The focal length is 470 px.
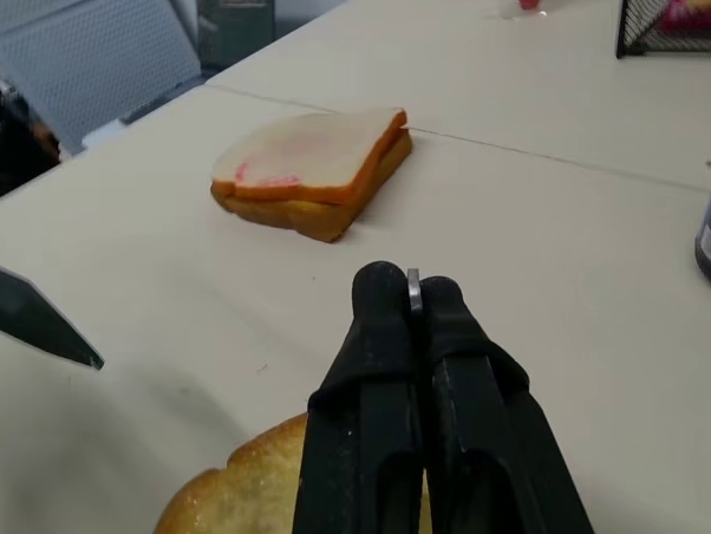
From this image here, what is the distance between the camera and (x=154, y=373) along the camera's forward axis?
259mm

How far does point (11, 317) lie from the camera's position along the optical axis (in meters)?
0.154

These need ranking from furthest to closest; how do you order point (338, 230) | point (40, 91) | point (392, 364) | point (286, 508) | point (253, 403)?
point (40, 91), point (338, 230), point (253, 403), point (286, 508), point (392, 364)

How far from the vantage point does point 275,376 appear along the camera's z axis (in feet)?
0.772

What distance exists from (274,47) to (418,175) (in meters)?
0.451

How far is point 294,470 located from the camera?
178mm

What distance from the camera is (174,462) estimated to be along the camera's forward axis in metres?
0.214

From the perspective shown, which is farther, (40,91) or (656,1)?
(40,91)

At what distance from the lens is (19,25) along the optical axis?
1.124 meters

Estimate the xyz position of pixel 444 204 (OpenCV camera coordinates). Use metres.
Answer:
(0.058, -0.040, 0.301)

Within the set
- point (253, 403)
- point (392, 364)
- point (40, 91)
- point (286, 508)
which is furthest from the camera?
point (40, 91)

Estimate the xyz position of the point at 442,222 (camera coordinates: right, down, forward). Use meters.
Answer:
(0.054, -0.027, 0.289)

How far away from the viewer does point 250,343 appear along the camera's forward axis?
257mm

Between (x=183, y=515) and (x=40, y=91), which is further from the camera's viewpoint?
(x=40, y=91)

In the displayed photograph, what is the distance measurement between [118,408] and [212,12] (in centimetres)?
106.7

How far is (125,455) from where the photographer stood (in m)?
0.224

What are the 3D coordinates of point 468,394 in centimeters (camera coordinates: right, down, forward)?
(1.5, 1.7, 6.3)

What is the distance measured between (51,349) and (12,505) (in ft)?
0.411

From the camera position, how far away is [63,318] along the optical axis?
0.159m

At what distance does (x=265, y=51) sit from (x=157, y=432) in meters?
0.597

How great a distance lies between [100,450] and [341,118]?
10.78 inches

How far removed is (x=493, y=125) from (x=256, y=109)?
0.892 feet
